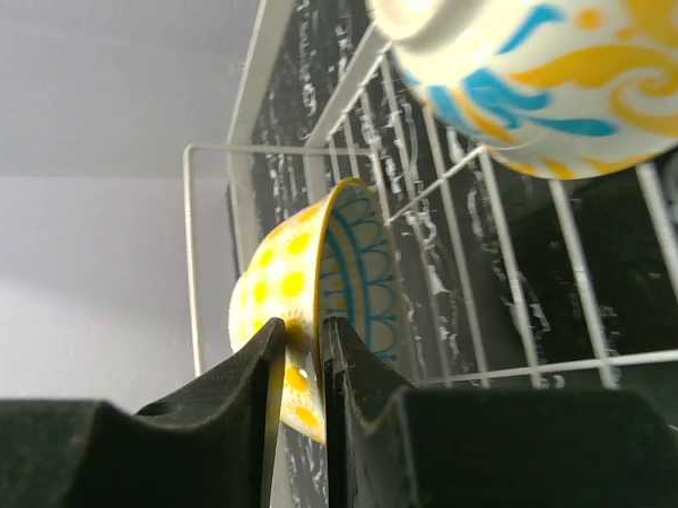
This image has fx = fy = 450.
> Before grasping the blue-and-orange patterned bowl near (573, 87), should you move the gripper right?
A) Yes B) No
A
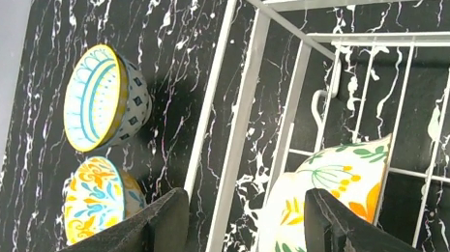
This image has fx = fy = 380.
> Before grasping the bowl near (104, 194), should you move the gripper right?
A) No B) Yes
A
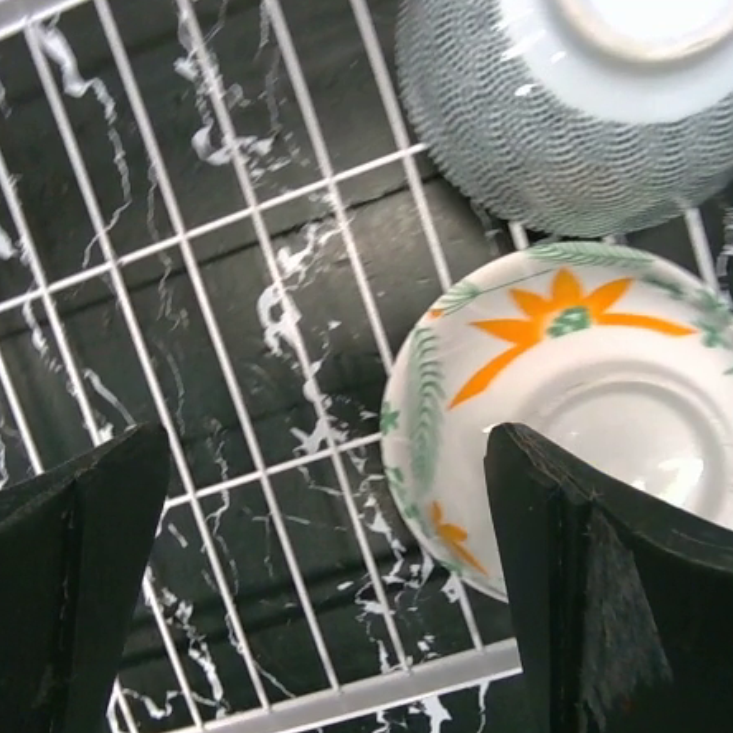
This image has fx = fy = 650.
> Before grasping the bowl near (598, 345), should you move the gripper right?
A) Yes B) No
A
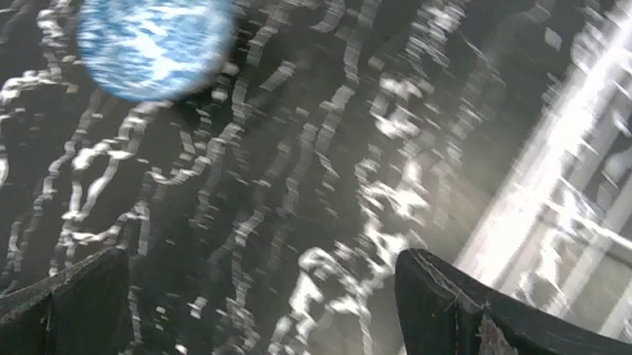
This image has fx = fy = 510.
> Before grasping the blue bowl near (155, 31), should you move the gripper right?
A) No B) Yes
A
